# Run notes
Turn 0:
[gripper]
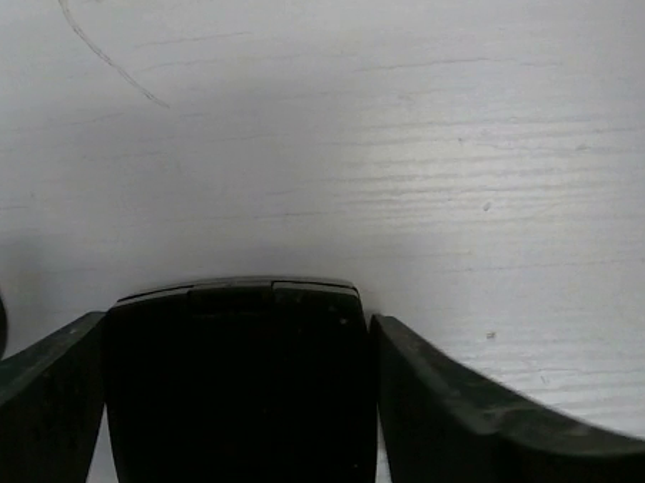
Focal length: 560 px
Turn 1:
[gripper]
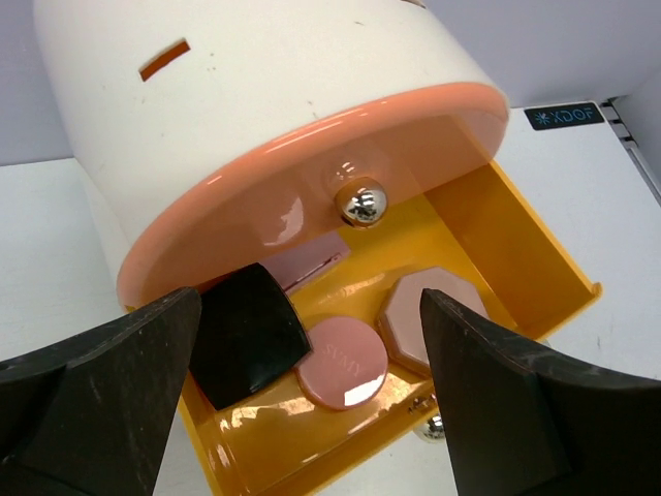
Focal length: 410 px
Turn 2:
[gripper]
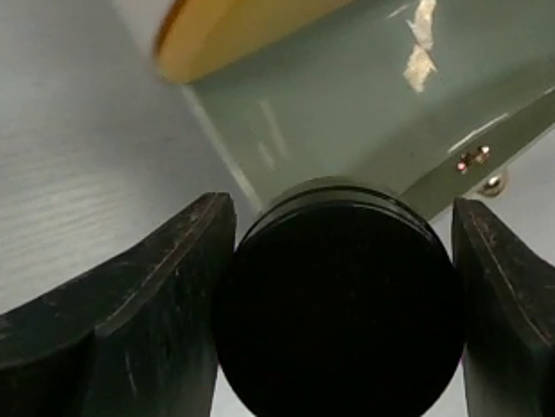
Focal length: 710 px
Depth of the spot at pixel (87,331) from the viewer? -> ~82 mm
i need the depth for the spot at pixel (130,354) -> ~86 mm
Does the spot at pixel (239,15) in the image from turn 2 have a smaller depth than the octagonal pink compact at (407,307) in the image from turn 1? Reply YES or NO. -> YES
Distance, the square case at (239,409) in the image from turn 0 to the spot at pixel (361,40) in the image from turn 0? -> ~96 mm
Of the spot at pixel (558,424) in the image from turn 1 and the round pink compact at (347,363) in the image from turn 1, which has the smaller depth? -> the spot at pixel (558,424) in the image from turn 1
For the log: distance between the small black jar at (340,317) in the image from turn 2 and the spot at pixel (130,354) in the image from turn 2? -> ~45 mm
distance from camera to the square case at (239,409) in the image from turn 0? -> ~131 mm
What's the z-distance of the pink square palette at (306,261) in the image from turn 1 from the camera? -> ~268 mm
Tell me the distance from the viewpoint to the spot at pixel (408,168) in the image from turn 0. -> ~147 mm
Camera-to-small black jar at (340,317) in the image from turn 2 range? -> ~121 mm
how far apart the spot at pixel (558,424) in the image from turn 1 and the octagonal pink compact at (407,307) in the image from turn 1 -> ~184 mm
